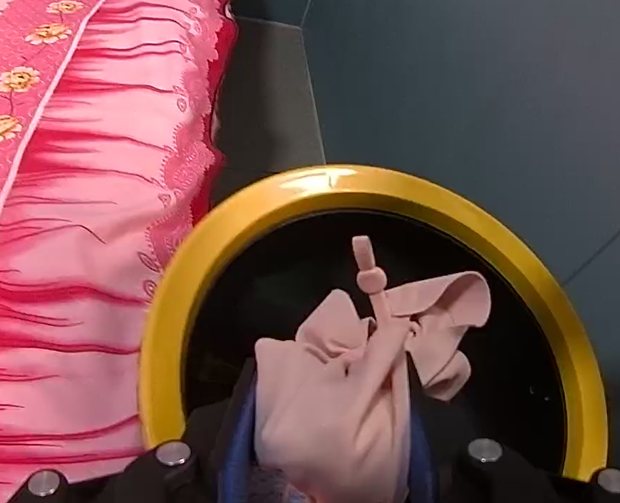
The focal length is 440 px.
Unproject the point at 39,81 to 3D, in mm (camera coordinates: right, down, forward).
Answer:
(-269, -169, 350)

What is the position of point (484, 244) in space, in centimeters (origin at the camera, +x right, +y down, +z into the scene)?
(12.0, -0.5, 28.6)

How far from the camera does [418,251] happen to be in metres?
0.304

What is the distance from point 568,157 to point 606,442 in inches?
11.06

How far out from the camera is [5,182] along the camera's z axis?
0.910ft

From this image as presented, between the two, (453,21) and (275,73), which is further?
(275,73)

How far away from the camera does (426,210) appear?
0.286 metres

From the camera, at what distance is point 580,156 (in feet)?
1.179

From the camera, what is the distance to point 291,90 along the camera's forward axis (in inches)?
51.20

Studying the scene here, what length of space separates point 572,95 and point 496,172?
14.3cm

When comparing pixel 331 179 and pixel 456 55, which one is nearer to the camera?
pixel 331 179

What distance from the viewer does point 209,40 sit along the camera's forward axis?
18.73 inches

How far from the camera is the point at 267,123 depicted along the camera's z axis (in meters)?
1.166

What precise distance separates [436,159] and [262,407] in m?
0.584

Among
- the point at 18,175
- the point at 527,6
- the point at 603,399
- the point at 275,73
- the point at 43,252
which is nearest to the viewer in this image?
the point at 603,399

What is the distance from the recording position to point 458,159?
22.28 inches

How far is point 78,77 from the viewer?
365 millimetres

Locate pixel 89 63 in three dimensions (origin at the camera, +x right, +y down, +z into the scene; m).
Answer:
(-0.229, -0.195, 0.382)

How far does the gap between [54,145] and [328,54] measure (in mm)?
1062

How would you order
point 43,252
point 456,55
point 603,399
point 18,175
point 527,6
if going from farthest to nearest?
point 456,55
point 527,6
point 18,175
point 43,252
point 603,399

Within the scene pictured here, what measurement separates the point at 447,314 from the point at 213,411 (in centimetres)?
8.3

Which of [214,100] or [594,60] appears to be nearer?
[594,60]
